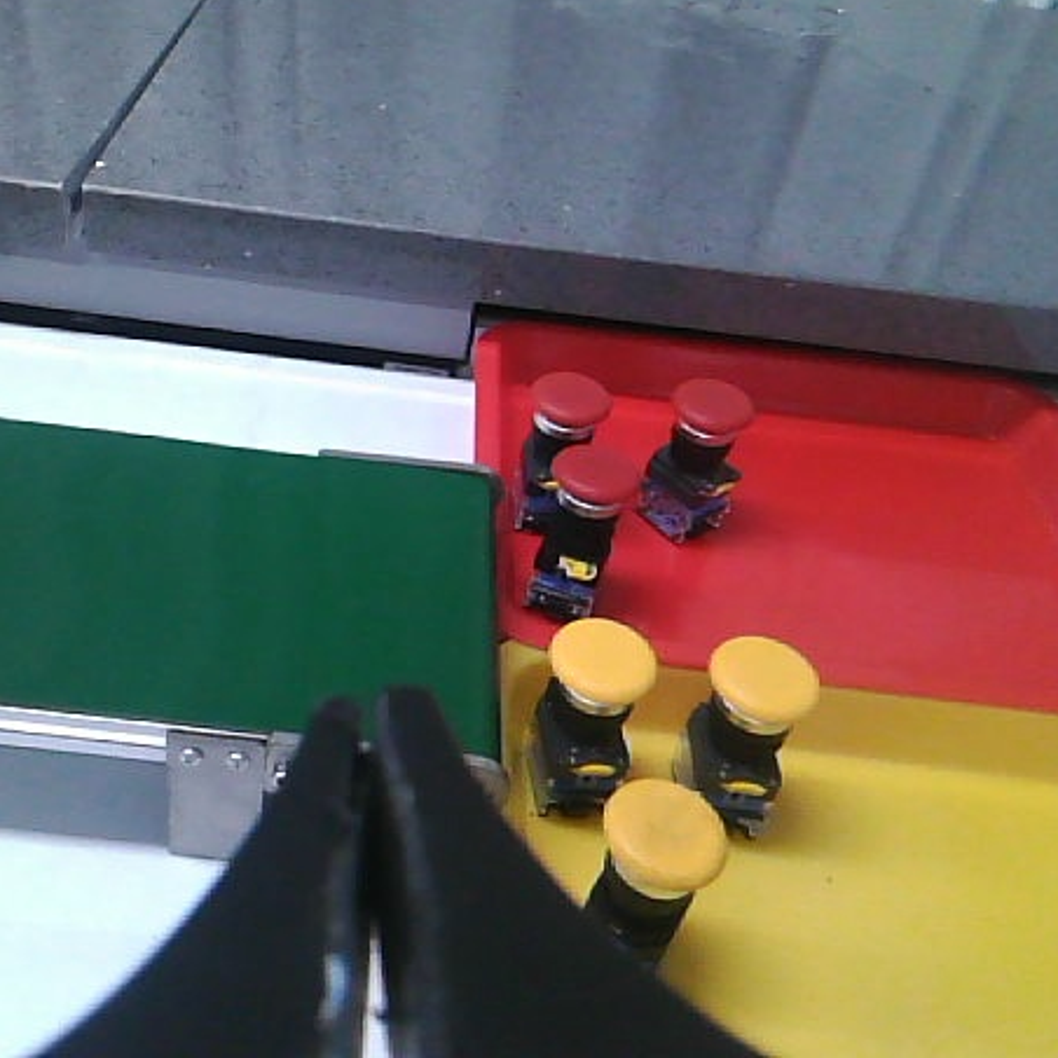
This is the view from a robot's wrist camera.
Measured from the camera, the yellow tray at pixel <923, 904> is seventeen inches away.
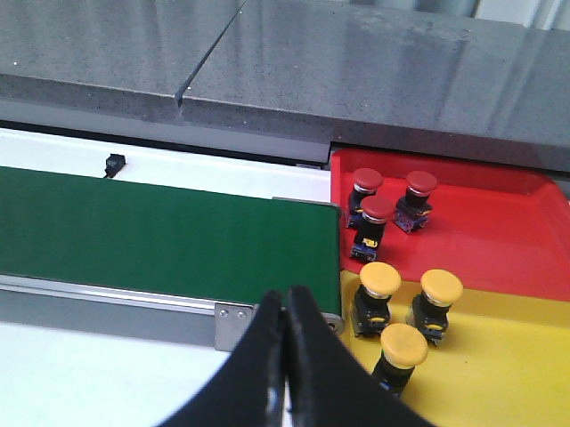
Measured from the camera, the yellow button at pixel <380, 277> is sixteen inches away.
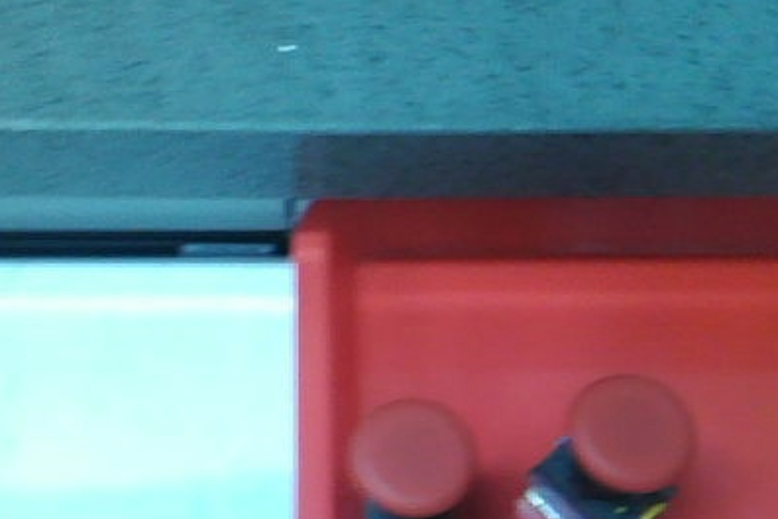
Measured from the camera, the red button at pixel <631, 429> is twelve inches away.
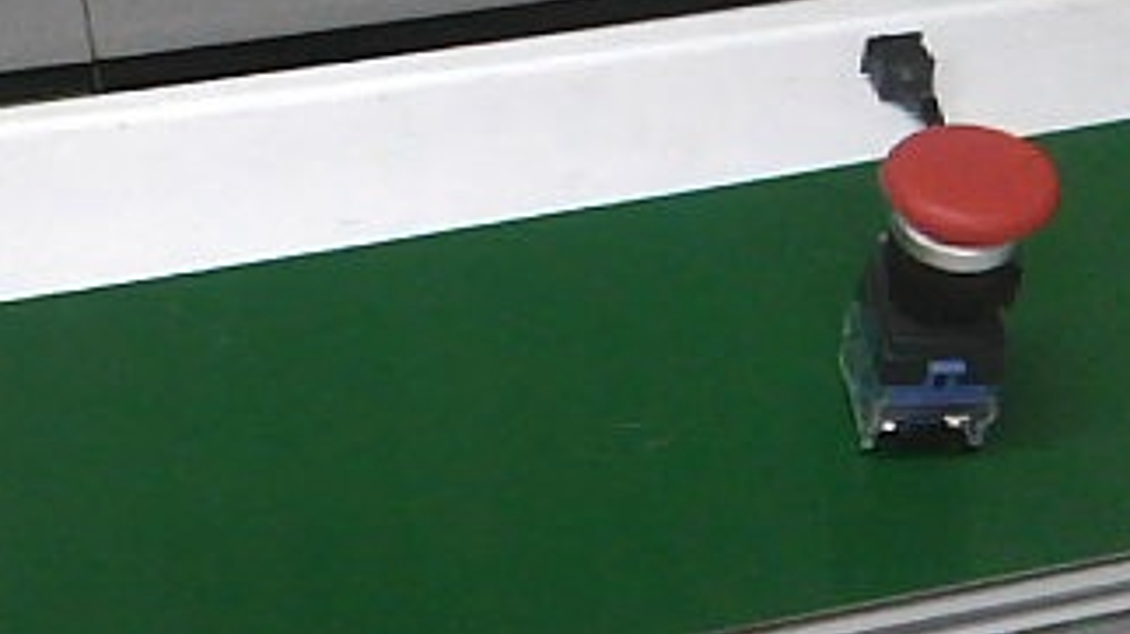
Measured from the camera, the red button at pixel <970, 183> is fifteen inches away.
